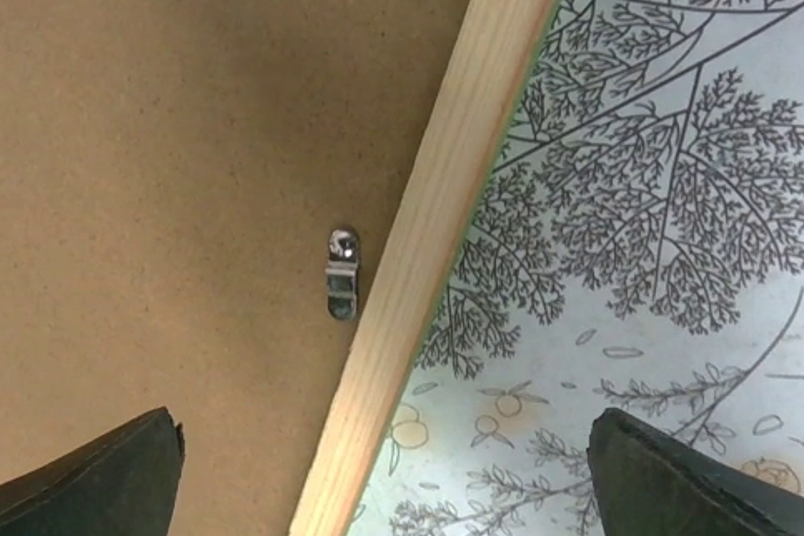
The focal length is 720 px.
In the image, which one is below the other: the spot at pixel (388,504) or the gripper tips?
The spot at pixel (388,504)
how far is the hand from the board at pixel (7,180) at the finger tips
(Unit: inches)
Approximately 5.0 in
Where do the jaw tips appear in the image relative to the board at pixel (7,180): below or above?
Below
